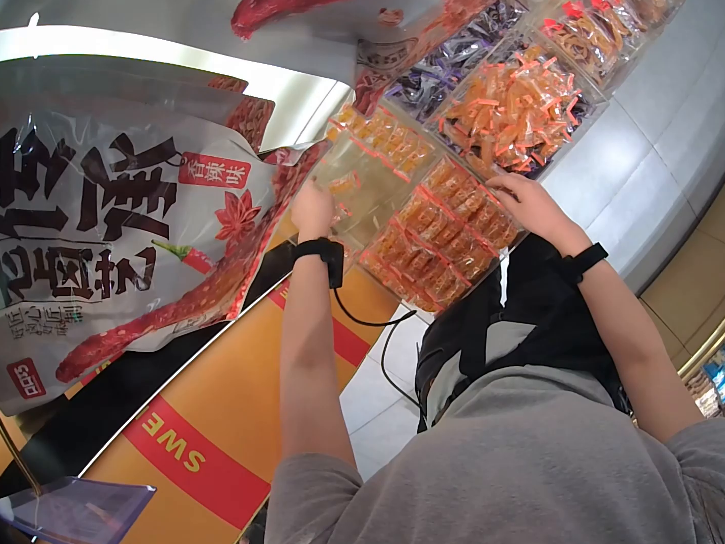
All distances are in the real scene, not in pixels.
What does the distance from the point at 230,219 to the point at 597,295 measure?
0.37 meters

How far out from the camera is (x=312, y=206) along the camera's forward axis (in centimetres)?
44.7

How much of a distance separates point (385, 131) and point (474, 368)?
38.2cm

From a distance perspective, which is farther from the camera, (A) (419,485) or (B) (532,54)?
(B) (532,54)

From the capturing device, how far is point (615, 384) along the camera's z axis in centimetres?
26.6

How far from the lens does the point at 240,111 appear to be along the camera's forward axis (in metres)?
0.23

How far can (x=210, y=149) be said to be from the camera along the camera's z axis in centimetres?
16.5

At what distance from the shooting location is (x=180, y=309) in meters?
0.21

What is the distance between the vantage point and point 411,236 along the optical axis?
0.56m

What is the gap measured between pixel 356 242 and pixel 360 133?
0.26 m

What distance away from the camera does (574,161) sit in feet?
2.99

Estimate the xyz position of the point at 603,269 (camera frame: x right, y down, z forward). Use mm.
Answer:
(272, -1, 278)

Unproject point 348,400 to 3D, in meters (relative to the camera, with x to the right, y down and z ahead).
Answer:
(-0.106, 0.806, 1.850)

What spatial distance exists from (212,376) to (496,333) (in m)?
0.35

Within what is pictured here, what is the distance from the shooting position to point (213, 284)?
0.22m

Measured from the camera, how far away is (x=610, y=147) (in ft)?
2.75

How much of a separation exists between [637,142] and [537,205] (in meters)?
1.04

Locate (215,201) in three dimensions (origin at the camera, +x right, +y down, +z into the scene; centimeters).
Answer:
(-9.5, -4.3, 18.0)

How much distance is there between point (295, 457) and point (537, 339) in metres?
0.29
